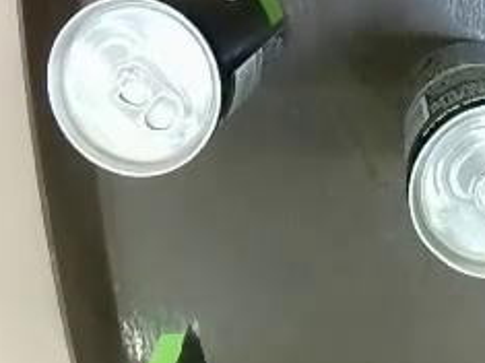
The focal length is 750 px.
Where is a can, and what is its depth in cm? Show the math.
Location: (153, 64)
Opposite edges: (97, 1), (228, 115)
Size in the image = √((228 - 97)² + (115 - 1)²) = 174 px
Actual size ≈ 4.8 cm
Distance = focal length · actual size / size in the image = 750 · 4.8 / 174 = 20.7 cm
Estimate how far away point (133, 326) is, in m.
0.356
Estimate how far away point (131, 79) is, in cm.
20.1
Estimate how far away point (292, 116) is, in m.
0.324
